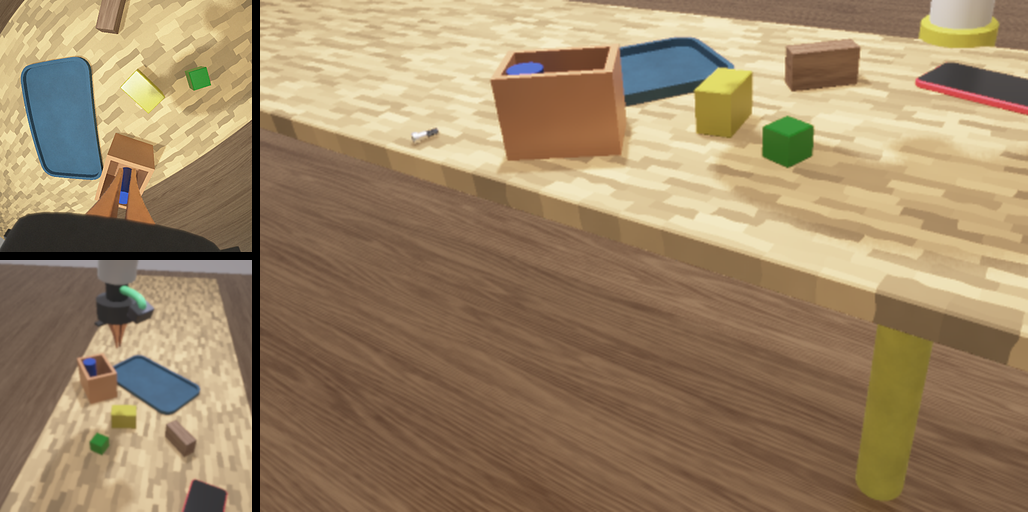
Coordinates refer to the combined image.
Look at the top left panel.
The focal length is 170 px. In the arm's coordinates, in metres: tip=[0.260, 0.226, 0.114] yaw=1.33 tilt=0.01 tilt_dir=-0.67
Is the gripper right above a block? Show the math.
Block: pixel (143, 91)
Where the gripper would land: (138, 100)
Error right in the picture ≈ 0.008 m
Error up in the picture ≈ 0.027 m
Picture right, in the arm's axes = (cos(yaw), sin(yaw)) = (cos(1.33), sin(1.33)) = (0.238, 0.971)
Picture up, in the arm's axes = (-sin(yaw), cos(yaw)) = (-0.971, 0.238)
Move = error right × picture right + error up × picture up = 0.008 × (0.238, 0.971) + 0.027 × (-0.971, 0.238) = (-0.024, 0.014) m
New position = tip + move = (0.260, 0.226) + (-0.024, 0.014) = (0.236, 0.240) m
Distance to move = √((-0.024)² + 0.014²) = 0.028 m
Lined up (within 0.02 m)? 0.028 ≥ 0.02, so no
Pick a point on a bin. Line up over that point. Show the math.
Bin: pixel (128, 156)
Where the gripper would land: (138, 100)
Error right in the picture ≈ -0.012 m
Error up in the picture ≈ -0.078 m
Picture right, in the arm's axes = (cos(yaw), sin(yaw)) = (cos(1.33), sin(1.33)) = (0.238, 0.971)
Picture up, in the arm's axes = (-sin(yaw), cos(yaw)) = (-0.971, 0.238)
Move = error right × picture right + error up × picture up = -0.012 × (0.238, 0.971) + (-0.078) × (-0.971, 0.238) = (0.073, -0.030) m
New position = tip + move = (0.260, 0.226) + (0.073, -0.030) = (0.333, 0.196) m
Distance to move = √(0.073² + (-0.030)²) = 0.079 m
Already lined up (within 0.02 m)? 0.079 ≥ 0.02, so no
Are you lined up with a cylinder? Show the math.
Cylinder: pixel (125, 185)
Where the gripper would land: (138, 100)
Error right in the picture ≈ -0.021 m
Error up in the picture ≈ -0.148 m
Picture right, in the arm's axes = (cos(yaw), sin(yaw)) = (cos(1.33), sin(1.33)) = (0.238, 0.971)
Picture up, in the arm's axes = (-sin(yaw), cos(yaw)) = (-0.971, 0.238)
Move = error right × picture right + error up × picture up = -0.021 × (0.238, 0.971) + (-0.148) × (-0.971, 0.238) = (0.139, -0.056) m
New position = tip + move = (0.260, 0.226) + (0.139, -0.056) = (0.399, 0.170) m
Distance to move = √(0.139² + (-0.056)²) = 0.150 m
Lined up (within 0.02 m)? 0.150 ≥ 0.02, so no
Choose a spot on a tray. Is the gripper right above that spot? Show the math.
Tray: pixel (63, 117)
Where the gripper would land: (138, 100)
Error right in the picture ≈ -0.156 m
Error up in the picture ≈ -0.037 m
Picture right, in the arm's axes = (cos(yaw), sin(yaw)) = (cos(1.33), sin(1.33)) = (0.238, 0.971)
Picture up, in the arm's axes = (-sin(yaw), cos(yaw)) = (-0.971, 0.238)
Move = error right × picture right + error up × picture up = -0.156 × (0.238, 0.971) + (-0.037) × (-0.971, 0.238) = (-0.001, -0.160) m
New position = tip + move = (0.260, 0.226) + (-0.001, -0.160) = (0.259, 0.066) m
Distance to move = √((-0.001)² + (-0.160)²) = 0.160 m
Lined up (within 0.02 m)? 0.160 ≥ 0.02, so no
